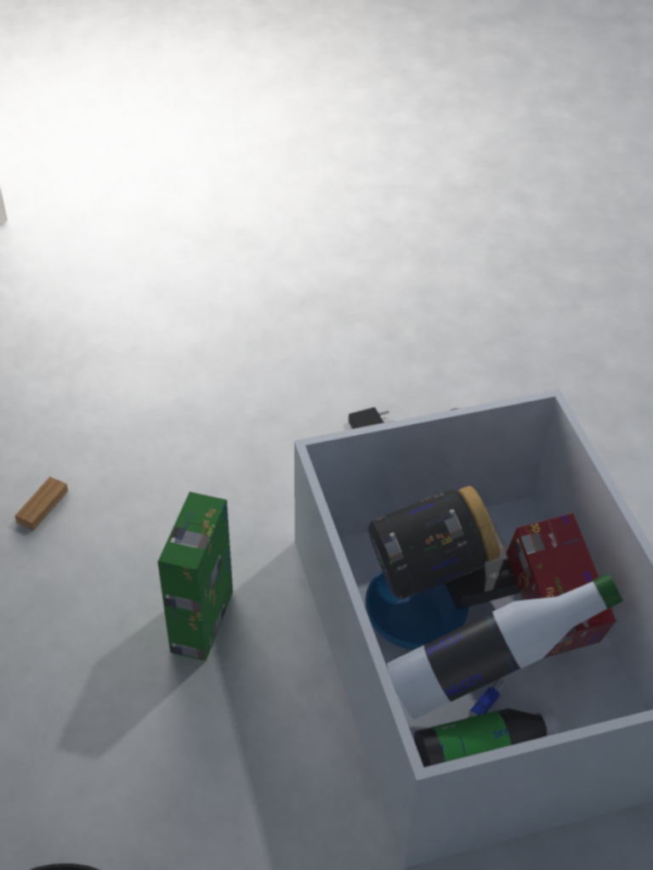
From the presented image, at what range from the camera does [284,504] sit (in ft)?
4.731

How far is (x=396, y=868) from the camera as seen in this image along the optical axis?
1.140 meters

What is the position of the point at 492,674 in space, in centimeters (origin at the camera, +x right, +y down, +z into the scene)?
(15.8, 22.8, 116.7)

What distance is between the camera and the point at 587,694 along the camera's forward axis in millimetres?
1268

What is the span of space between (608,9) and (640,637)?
1458mm

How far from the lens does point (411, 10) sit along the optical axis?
2265mm

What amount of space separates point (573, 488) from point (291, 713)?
1.270ft

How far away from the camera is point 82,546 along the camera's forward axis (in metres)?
1.394

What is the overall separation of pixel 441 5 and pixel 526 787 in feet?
5.352

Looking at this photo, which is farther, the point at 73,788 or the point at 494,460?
the point at 494,460

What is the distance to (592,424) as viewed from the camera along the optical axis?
1540mm

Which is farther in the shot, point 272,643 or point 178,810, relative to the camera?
point 272,643

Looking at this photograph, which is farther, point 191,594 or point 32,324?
point 32,324

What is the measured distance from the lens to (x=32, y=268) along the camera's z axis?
1.734m

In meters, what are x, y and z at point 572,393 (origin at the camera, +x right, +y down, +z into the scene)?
(0.317, -0.053, 1.577)

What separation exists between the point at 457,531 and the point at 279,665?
0.787ft

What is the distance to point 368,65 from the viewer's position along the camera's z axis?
6.979 ft
